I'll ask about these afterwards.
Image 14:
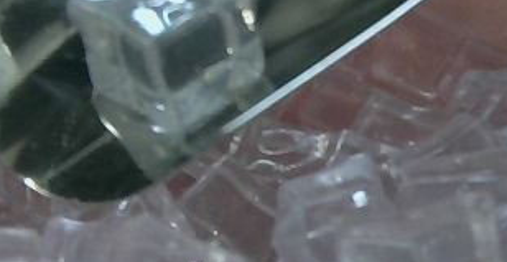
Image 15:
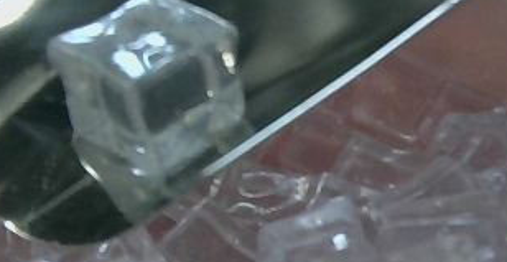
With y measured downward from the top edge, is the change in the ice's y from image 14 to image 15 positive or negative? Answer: positive
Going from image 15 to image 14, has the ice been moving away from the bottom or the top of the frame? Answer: the bottom
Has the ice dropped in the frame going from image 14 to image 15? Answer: yes
